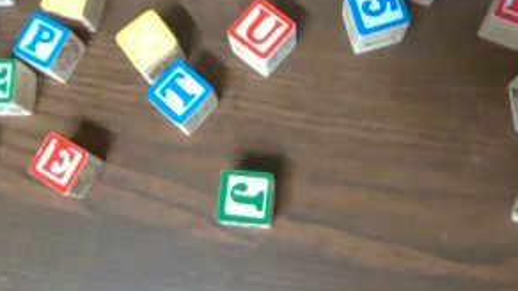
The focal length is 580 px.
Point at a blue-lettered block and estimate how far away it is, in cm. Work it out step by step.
Pixel: (375, 9)
Edge pixels: (346, 24), (407, 5)
Apparent size = √((407 − 346)² + (24 − 5)²) = 64 px
Actual size ≈ 3.5 cm
Depth = focal length × actual size / apparent size = 580 × 3.5 / 64 = 31.7 cm
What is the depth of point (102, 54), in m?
0.392
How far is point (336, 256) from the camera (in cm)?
34.3
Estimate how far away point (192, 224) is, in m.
0.362
